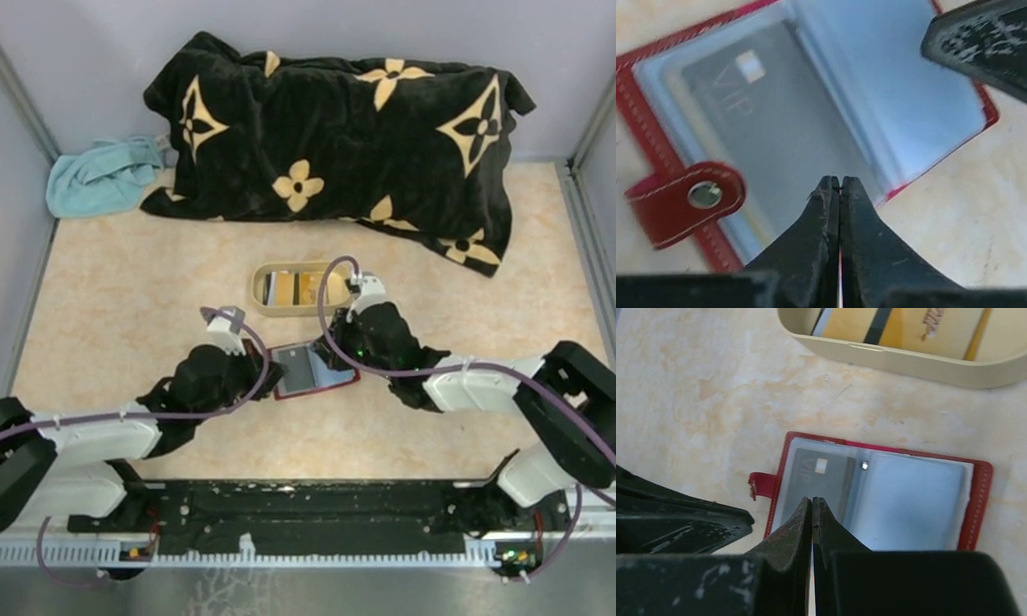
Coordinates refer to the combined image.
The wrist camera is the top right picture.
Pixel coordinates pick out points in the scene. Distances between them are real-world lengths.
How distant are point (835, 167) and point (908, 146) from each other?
0.127 ft

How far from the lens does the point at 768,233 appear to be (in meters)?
0.19

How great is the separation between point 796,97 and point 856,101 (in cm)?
3.0

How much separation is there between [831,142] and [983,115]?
93 mm

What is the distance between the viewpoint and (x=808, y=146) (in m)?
0.20

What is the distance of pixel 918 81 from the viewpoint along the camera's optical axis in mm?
232

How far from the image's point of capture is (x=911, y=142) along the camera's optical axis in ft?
0.73

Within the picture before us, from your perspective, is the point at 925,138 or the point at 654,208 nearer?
the point at 654,208

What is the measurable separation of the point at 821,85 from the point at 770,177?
0.05m

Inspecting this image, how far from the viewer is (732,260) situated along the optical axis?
18.2 cm

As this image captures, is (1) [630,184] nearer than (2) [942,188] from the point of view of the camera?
Yes

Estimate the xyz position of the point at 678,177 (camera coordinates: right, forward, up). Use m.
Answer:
(-0.044, 0.157, -0.007)

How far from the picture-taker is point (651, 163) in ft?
0.58

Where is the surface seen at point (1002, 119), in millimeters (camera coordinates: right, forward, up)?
(105, 283, 20)

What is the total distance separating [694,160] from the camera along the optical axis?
0.578ft

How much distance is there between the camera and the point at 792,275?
0.08m

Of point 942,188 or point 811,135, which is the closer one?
point 811,135
